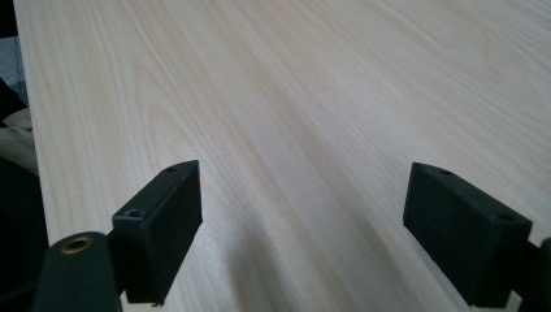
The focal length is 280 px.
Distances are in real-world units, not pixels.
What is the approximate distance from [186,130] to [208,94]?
1.03 inches

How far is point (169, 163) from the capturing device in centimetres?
14.4

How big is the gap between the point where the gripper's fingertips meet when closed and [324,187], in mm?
23

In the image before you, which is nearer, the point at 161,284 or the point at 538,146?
the point at 161,284

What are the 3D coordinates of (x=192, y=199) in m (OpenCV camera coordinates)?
(-0.026, 0.014, 0.089)

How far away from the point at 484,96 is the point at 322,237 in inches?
4.32

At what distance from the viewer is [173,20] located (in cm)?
20.0

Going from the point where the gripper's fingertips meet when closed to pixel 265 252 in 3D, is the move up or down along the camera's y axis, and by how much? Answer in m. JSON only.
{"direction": "down", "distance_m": 0.034}

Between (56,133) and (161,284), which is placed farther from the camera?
(56,133)

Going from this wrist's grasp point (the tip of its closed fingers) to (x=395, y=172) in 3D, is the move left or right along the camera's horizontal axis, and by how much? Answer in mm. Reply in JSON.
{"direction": "right", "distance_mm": 46}

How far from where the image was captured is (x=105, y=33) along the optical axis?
0.663 feet

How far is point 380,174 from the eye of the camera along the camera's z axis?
0.129 meters

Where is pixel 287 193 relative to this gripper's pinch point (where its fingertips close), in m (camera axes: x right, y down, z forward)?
(-0.003, 0.010, 0.017)

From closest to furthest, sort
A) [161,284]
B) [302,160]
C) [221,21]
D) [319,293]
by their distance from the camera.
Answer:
[161,284] < [319,293] < [302,160] < [221,21]

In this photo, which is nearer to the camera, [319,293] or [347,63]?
[319,293]

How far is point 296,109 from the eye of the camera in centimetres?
15.1

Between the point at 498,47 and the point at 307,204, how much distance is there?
141 mm

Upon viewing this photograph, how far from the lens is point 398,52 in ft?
0.532

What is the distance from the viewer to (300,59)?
0.168 m

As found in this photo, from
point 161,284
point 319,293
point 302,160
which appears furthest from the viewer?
point 302,160

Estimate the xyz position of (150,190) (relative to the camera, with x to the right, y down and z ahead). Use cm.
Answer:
(-3.3, 0.9, 7.4)

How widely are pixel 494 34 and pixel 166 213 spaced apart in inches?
7.74

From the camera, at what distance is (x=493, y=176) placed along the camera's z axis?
4.83 inches

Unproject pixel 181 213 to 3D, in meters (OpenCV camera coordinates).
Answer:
(-0.026, 0.016, 0.080)

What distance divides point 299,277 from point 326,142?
6.3 centimetres

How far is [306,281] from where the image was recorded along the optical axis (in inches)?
4.38
